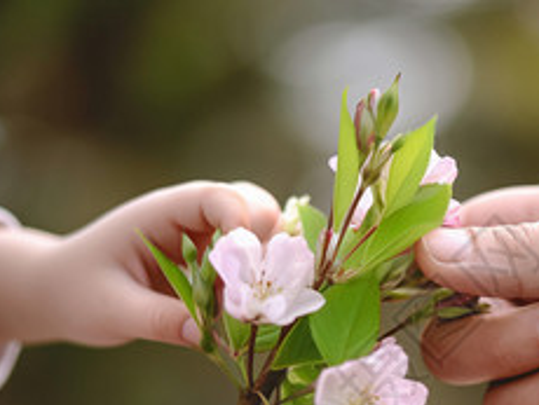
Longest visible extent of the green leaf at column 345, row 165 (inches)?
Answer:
My estimate is 2in.
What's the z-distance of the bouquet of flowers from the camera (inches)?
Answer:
18in or so.
